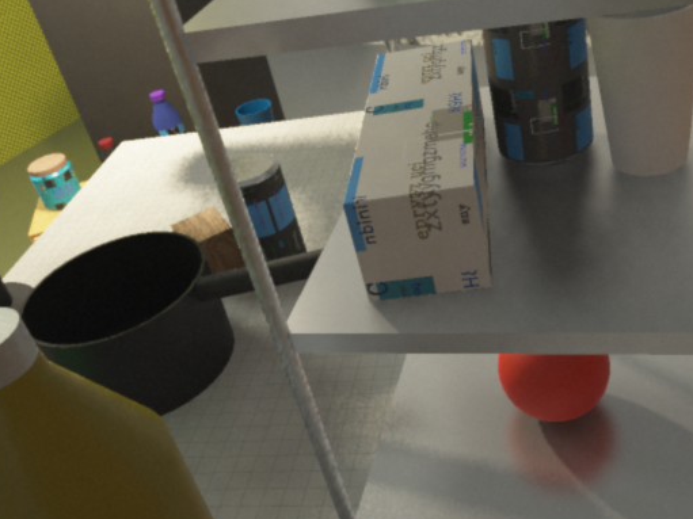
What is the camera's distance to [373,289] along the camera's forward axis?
0.463 metres

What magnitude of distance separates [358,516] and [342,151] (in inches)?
23.92

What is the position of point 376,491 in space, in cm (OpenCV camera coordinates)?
(2.2, 16.4, 58.1)

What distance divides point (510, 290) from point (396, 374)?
0.880 ft

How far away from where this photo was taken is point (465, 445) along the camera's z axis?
1.955 feet

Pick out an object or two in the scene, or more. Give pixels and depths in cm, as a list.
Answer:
- can [540, 91]: 51.4 cm
- pot [130, 297]: 84.5 cm
- box [421, 176]: 43.8 cm

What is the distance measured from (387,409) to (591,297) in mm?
278

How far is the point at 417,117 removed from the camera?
1.644ft

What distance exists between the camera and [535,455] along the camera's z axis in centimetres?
57.2

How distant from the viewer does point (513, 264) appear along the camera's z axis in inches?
18.33

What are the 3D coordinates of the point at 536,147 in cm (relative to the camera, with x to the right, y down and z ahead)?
(12.6, -7.5, 53.7)

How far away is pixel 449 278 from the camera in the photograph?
0.452 m

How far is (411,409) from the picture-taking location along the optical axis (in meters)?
0.639

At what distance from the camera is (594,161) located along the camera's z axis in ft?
1.767

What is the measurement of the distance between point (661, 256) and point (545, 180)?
113 millimetres
